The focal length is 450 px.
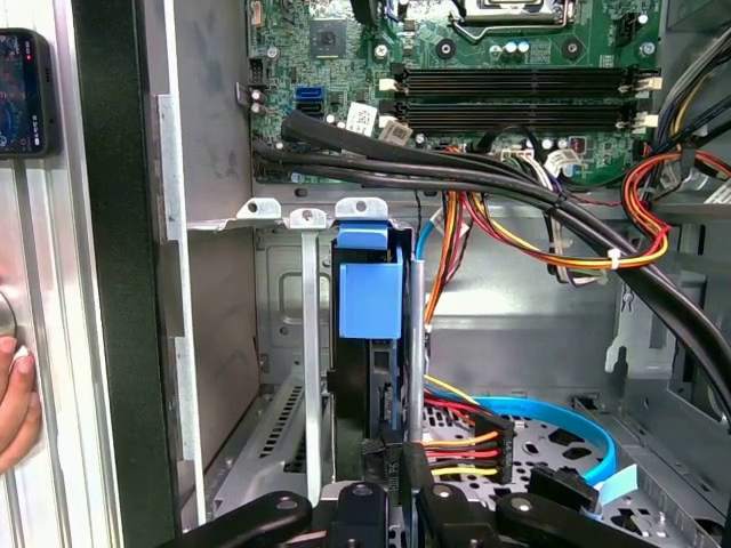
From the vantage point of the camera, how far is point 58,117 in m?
0.30

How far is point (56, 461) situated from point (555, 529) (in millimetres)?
390

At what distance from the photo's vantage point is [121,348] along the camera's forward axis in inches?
5.64

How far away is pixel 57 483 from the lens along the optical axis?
0.35m

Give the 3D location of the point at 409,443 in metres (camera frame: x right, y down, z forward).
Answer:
(0.014, 0.054, 0.147)

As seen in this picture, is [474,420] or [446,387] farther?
[446,387]

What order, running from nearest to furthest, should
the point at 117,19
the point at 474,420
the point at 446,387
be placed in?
the point at 117,19 → the point at 474,420 → the point at 446,387

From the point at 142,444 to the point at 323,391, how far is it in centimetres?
6.3

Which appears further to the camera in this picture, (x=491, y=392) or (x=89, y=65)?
(x=491, y=392)

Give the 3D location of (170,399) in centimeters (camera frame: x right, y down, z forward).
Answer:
(-6.5, 4.0, 14.9)

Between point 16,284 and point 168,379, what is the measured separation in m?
0.27

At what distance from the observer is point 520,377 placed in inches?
12.65

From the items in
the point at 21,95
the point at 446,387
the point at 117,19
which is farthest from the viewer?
the point at 21,95

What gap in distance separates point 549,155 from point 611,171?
0.153 ft

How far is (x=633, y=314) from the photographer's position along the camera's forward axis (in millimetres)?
251

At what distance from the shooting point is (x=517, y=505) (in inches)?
4.01

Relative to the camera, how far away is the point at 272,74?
280mm

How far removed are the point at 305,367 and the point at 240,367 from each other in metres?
0.12

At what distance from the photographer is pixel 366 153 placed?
0.712 feet

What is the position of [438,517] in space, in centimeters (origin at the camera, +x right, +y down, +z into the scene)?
(1.6, 5.3, 9.9)

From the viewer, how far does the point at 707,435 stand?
0.23 metres

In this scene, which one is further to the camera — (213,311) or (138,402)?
(213,311)

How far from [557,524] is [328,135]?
0.605 feet
